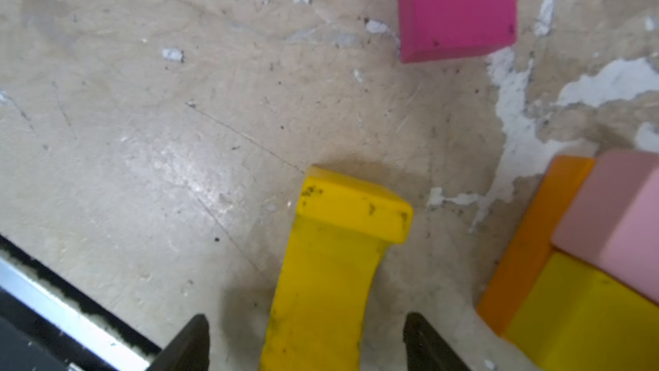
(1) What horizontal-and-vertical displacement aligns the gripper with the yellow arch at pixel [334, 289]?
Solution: right by 0.9 cm, up by 2.0 cm
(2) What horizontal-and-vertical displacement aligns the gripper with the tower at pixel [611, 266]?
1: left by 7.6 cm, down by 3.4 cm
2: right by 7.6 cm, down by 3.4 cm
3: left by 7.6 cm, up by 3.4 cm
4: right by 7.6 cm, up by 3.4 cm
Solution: 4: right by 7.6 cm, up by 3.4 cm
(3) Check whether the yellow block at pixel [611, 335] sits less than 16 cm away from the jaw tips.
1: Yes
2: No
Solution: 1: Yes
